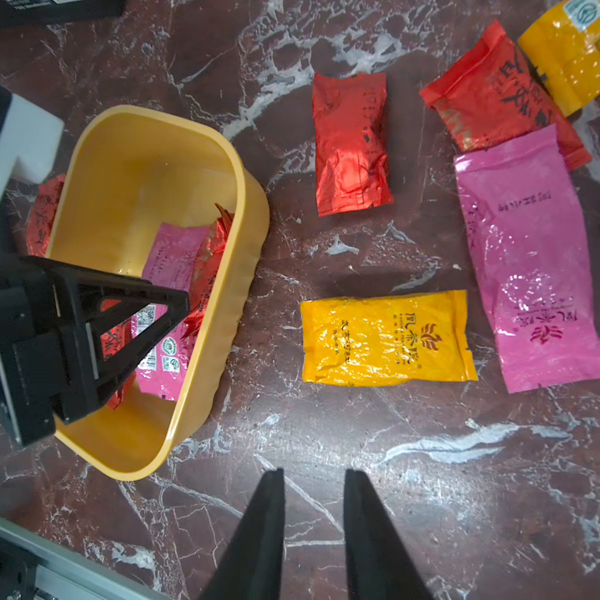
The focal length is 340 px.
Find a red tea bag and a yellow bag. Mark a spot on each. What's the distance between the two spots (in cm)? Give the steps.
Red tea bag: at (348, 101), depth ≈ 23.7 cm
Yellow bag: at (392, 340), depth ≈ 21.6 cm
Offset across the image ≈ 15.6 cm
Depth offset = 23.7 - 21.6 = 2.1 cm
Distance = √(offset across the image² + depth offset²) = √(15.6² + 2.1²) = 15.7 cm
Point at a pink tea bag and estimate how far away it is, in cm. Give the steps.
Pixel: (518, 198)
Opposite edges: (508, 141), (555, 384)
Apparent span = √((555 - 508)² + (384 - 141)²) = 248 px
Physical span ≈ 13.8 cm
Distance from the camera = focal length × physical span / apparent span = 340 × 13.8 / 248 = 18.9 cm
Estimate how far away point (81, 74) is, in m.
0.360
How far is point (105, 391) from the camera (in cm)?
17.6
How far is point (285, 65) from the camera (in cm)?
28.3
